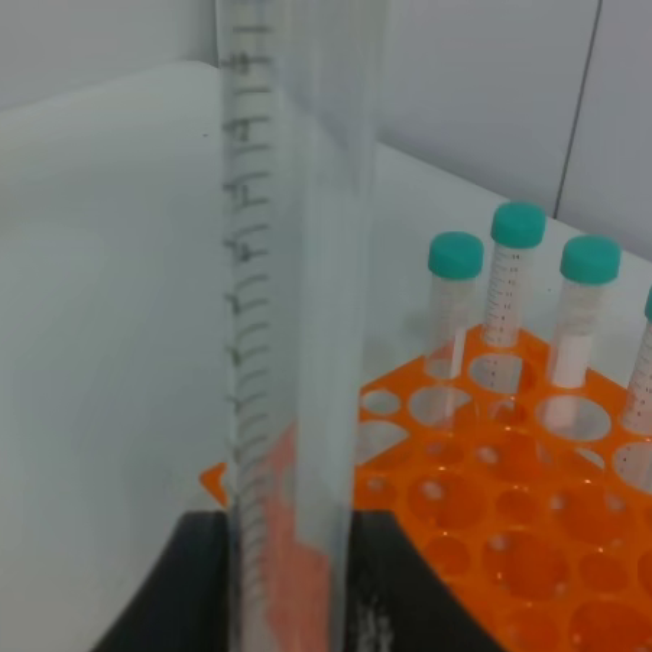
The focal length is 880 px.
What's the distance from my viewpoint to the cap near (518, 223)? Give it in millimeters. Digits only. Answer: 345
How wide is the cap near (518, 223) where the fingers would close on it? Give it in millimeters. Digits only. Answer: 20
